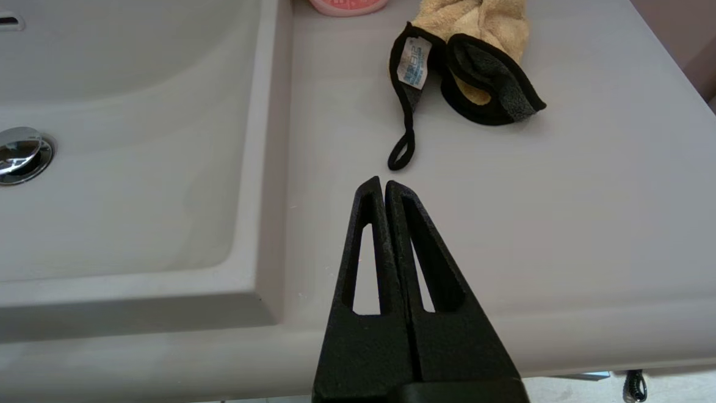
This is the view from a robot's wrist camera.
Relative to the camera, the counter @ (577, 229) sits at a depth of 28.9 cm.
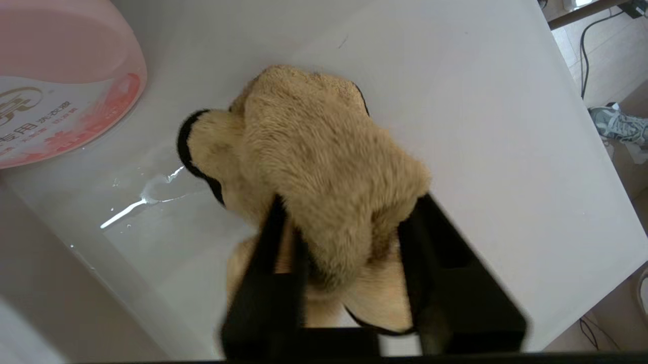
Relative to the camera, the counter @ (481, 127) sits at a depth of 25.0 cm.
